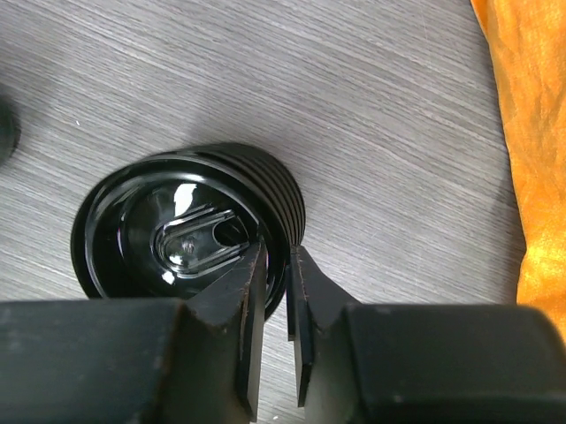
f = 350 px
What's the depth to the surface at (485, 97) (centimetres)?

About 21.3 cm.

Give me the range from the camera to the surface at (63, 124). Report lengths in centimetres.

About 22.3 cm.

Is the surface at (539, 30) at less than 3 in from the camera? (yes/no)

No.

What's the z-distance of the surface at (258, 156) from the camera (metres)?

About 0.207 m.

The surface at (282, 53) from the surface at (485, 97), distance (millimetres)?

About 129 mm.

